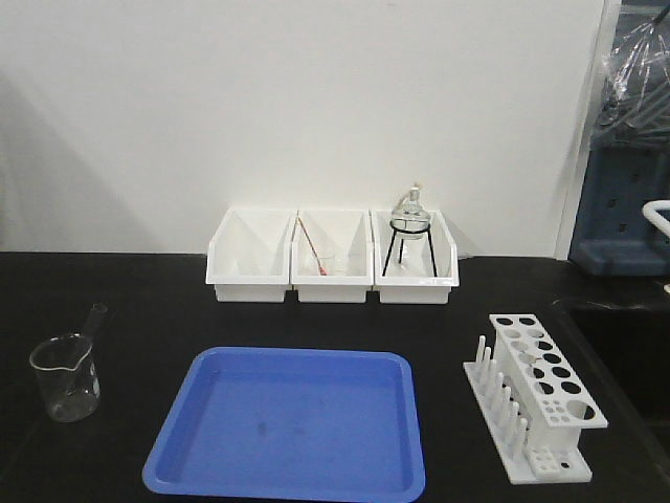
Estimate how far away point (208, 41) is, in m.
1.01
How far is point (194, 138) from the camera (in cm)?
108.4
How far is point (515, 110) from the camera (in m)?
1.05
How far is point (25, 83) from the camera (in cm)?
104.3
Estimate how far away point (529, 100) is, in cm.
104.5
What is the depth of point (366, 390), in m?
0.77
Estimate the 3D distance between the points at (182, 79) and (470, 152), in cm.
60.9
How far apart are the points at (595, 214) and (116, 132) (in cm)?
103.4
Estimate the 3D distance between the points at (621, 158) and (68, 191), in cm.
118.1
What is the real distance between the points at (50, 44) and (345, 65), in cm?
58.2
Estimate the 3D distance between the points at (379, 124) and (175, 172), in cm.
44.9
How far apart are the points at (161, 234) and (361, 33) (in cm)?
61.5
